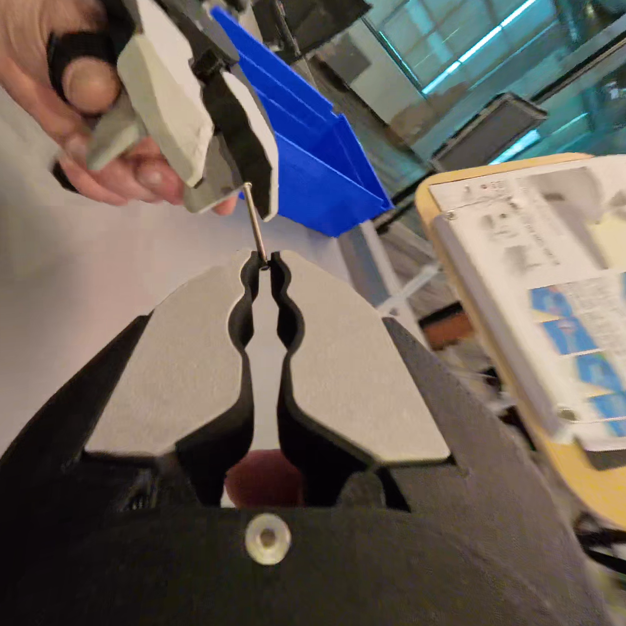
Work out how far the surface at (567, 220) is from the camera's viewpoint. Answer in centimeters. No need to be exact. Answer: ~41 cm
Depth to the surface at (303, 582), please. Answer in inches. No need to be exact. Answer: ~2 in
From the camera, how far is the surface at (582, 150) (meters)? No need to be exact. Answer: ~4.85 m
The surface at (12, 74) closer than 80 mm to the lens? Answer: no
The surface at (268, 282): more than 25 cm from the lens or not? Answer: yes
